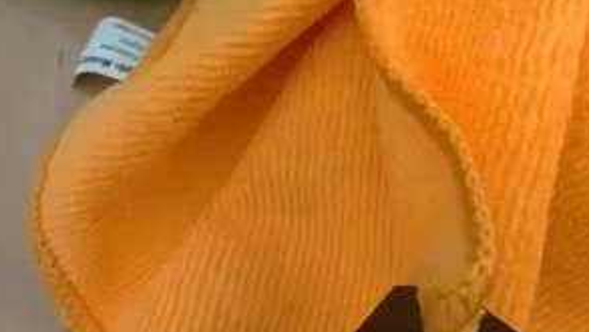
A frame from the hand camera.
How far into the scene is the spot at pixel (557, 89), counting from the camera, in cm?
11 cm
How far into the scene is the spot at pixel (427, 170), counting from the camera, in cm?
11 cm
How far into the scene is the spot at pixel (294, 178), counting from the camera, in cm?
13 cm
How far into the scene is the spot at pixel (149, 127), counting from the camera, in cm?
14 cm
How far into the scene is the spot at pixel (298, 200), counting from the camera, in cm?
13 cm
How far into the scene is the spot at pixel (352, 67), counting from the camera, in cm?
13 cm
